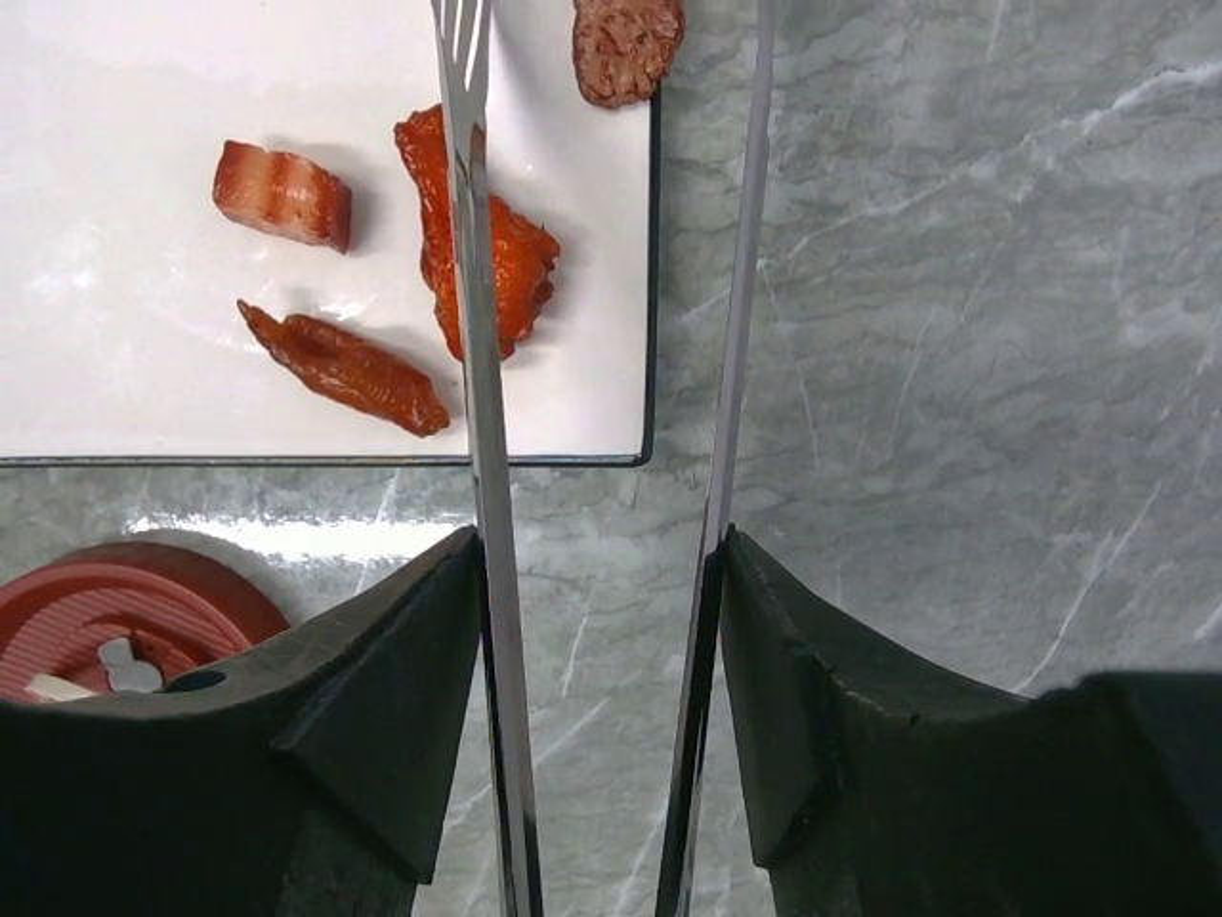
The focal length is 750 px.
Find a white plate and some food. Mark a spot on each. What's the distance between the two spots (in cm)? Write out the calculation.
White plate: pixel (134, 362), depth ≈ 22.3 cm
Food: pixel (273, 191), depth ≈ 20.4 cm
Gap in the image plane ≈ 6.7 cm
Depth gap = 22.3 - 20.4 = 1.9 cm
Total distance = √(gap in the image plane² + depth gap²) = √(6.7² + 1.9²) = 7.0 cm
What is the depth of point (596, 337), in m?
0.218
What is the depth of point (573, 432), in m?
0.220
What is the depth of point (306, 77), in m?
0.215
